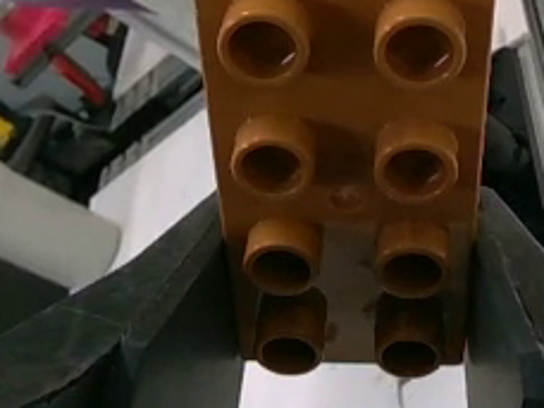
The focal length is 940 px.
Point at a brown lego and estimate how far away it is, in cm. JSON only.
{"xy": [344, 146], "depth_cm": 10.6}
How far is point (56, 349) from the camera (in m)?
0.08
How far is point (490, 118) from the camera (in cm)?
59.8
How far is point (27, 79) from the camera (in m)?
1.47
